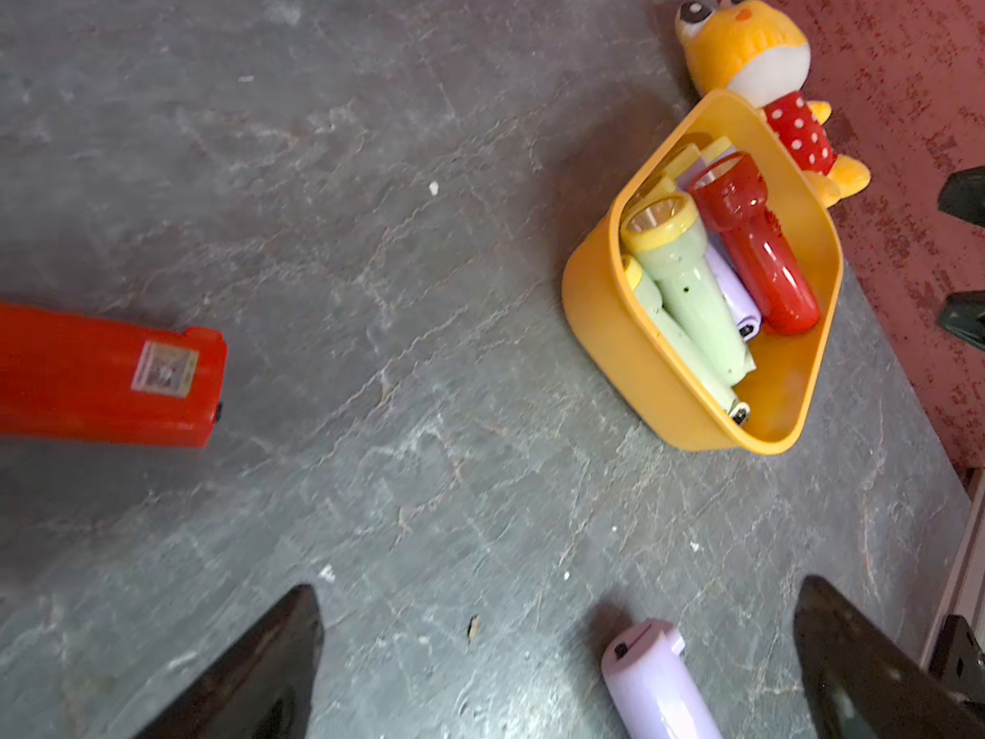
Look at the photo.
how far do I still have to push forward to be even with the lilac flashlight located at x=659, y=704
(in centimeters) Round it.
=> 7 cm
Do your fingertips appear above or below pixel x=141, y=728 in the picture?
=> above
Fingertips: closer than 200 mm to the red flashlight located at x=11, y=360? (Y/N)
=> Y
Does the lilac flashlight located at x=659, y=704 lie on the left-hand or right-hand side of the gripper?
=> right
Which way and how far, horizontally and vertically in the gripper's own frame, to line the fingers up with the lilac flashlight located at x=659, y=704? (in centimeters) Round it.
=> 4 cm right / 16 cm down
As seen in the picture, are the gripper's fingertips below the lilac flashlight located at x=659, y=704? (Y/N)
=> N
